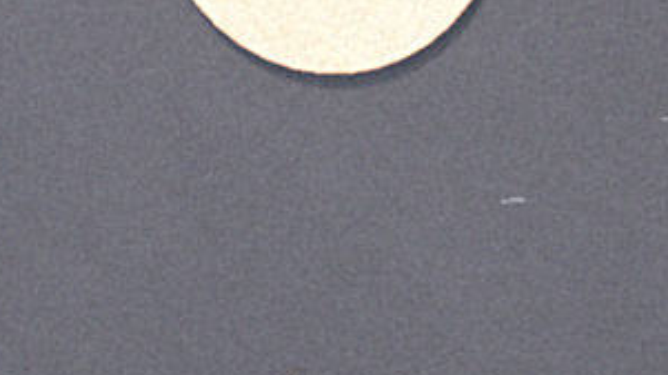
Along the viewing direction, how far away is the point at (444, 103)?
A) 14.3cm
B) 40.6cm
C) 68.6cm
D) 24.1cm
D)

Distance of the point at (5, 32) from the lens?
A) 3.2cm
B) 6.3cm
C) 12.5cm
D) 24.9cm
D)

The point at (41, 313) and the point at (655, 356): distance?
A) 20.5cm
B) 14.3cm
A)

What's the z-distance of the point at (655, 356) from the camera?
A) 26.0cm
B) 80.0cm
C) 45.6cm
A)

